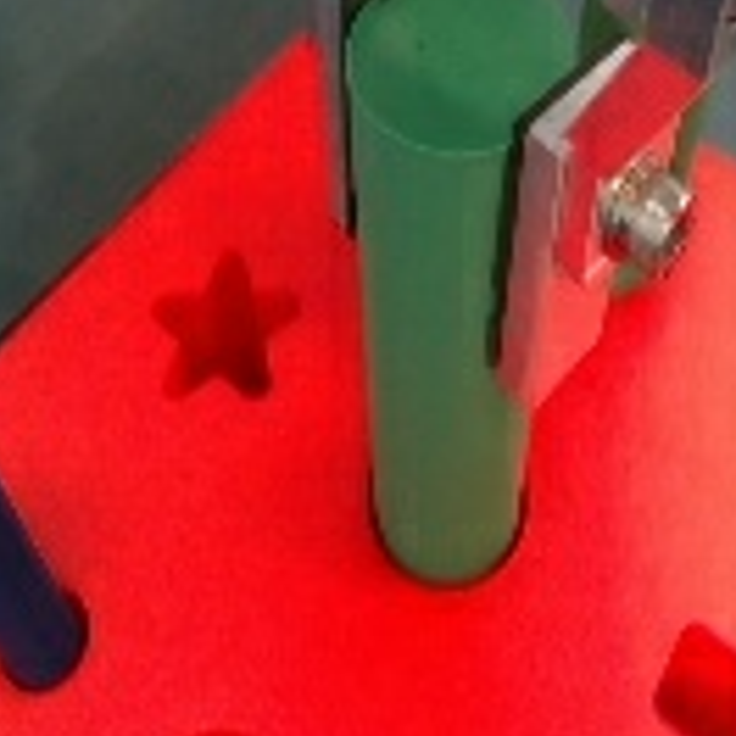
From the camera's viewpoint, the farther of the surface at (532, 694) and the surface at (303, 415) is the surface at (303, 415).
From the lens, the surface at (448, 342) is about 13.7 centimeters away.
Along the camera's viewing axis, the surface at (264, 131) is 25.3 centimeters out.
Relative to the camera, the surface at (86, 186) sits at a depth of 29.9 centimeters.
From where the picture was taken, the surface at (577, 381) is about 20.6 centimeters away.
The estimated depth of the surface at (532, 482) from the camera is 19.4 centimeters.
